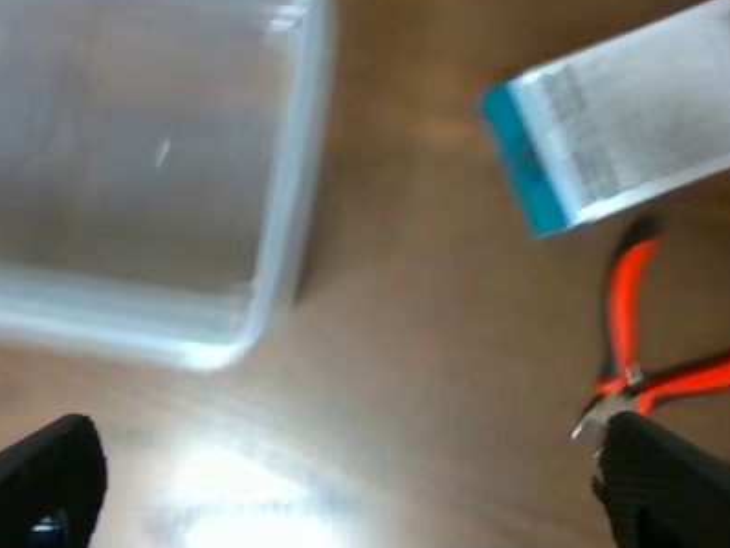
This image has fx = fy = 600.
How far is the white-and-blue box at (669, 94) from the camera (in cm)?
27.4
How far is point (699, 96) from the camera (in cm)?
26.6
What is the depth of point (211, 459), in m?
0.31
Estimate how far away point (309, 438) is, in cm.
30.3
